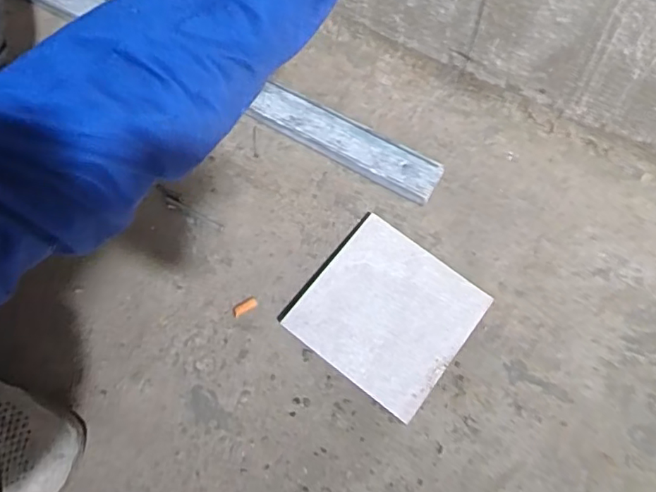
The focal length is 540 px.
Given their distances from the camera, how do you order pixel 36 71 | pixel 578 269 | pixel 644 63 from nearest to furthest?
pixel 36 71, pixel 644 63, pixel 578 269

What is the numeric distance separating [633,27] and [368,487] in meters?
0.468

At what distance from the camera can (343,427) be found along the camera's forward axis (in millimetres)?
522

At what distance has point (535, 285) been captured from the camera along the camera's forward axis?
1.828ft

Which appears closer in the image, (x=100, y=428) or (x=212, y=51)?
(x=212, y=51)

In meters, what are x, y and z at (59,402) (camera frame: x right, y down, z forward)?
(-0.247, 0.144, 0.498)

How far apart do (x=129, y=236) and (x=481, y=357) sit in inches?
15.27

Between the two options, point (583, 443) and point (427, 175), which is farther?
point (427, 175)

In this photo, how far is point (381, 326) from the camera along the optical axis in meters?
0.530

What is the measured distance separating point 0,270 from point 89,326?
0.324 m

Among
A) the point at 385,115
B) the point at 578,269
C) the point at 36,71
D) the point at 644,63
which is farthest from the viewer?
the point at 385,115

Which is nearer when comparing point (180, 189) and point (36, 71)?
point (36, 71)

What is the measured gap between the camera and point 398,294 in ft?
1.774

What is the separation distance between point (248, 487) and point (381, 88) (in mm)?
454

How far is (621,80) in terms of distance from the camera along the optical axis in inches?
20.02

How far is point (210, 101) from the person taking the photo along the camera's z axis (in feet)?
0.999

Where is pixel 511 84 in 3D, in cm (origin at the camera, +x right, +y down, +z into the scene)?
(19.9, -17.5, 58.8)

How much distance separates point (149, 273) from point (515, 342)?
0.380 meters

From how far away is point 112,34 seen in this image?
10.81 inches

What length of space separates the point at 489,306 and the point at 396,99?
0.262m

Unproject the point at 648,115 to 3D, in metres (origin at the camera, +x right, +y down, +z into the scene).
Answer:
(0.311, -0.126, 0.526)

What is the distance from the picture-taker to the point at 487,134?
61.3 cm

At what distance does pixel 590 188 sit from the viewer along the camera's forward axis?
23.22 inches
